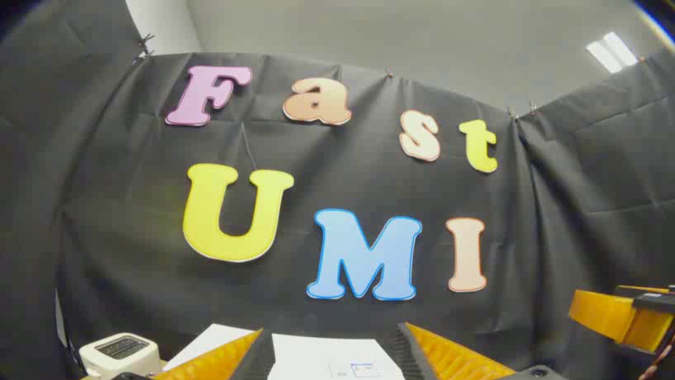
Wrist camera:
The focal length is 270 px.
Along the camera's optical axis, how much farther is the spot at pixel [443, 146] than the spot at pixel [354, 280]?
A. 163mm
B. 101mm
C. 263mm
C. 263mm
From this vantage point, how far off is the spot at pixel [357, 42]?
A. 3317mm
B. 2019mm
B. 2019mm
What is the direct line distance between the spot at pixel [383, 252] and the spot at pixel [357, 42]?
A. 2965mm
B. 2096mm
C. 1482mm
B. 2096mm
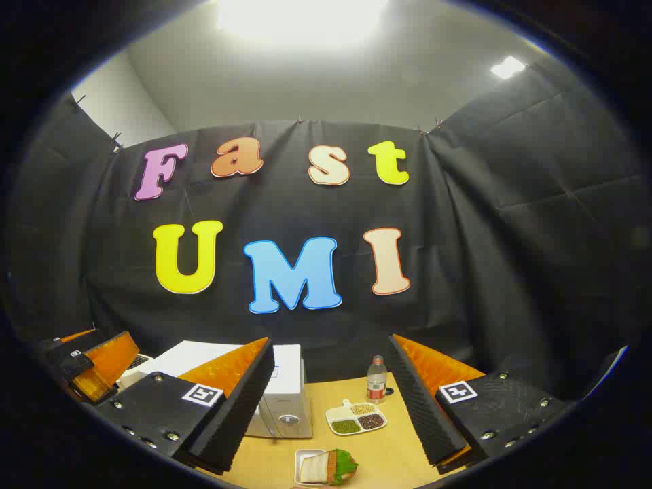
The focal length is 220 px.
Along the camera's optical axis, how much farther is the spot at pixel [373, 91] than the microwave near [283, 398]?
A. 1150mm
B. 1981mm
A. 1150mm
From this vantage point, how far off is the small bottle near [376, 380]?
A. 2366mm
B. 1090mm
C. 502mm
C. 502mm
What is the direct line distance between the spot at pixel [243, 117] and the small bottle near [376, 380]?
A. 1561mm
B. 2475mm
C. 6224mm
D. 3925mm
B. 2475mm
